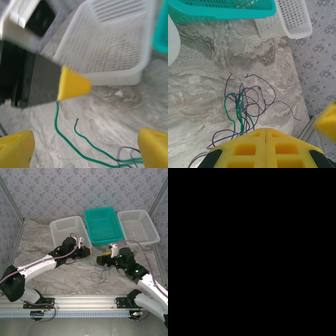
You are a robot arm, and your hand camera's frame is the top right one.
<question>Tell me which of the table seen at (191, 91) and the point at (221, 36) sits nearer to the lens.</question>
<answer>The table seen at (191, 91)</answer>
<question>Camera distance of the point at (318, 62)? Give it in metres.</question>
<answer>0.590 metres</answer>
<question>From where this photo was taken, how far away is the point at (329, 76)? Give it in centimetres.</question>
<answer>57.5 centimetres</answer>
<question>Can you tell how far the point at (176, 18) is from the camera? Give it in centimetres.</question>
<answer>20.7 centimetres</answer>
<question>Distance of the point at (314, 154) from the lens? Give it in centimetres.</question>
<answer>5.8 centimetres</answer>
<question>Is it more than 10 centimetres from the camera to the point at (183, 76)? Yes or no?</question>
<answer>Yes</answer>
